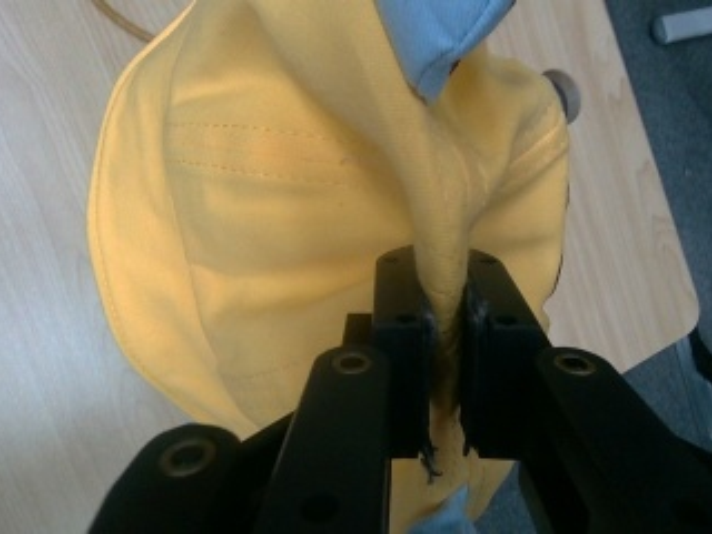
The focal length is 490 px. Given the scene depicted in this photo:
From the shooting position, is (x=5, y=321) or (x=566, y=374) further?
(x=5, y=321)

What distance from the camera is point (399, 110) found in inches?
3.33

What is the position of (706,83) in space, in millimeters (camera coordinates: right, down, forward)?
(979, -513, 1280)

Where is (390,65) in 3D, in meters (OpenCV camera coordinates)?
(0.006, -0.035, 0.083)

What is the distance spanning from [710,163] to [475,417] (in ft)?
5.156

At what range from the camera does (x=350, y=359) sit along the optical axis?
75mm

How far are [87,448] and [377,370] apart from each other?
30.6 cm

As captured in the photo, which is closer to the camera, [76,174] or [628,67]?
[76,174]

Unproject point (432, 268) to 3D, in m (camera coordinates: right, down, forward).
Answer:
(0.014, 0.000, 0.089)

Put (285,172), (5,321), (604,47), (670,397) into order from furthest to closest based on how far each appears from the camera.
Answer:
(670,397) → (604,47) → (5,321) → (285,172)

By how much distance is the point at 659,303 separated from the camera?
43.7 cm

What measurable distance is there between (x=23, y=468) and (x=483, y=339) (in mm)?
327

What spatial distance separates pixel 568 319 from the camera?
0.408m

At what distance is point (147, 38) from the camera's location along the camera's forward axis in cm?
32.4

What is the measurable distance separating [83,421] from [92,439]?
12 mm

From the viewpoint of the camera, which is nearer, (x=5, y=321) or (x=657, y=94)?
(x=5, y=321)

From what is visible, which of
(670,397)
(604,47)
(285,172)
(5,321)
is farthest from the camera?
(670,397)

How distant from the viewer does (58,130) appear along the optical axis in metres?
0.308

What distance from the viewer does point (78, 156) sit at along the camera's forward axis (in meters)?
0.311

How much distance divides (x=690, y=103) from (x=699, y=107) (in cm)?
3.4

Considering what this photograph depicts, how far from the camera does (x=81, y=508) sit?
1.002 feet

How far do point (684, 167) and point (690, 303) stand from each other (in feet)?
3.377

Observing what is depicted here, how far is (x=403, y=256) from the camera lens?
111 mm
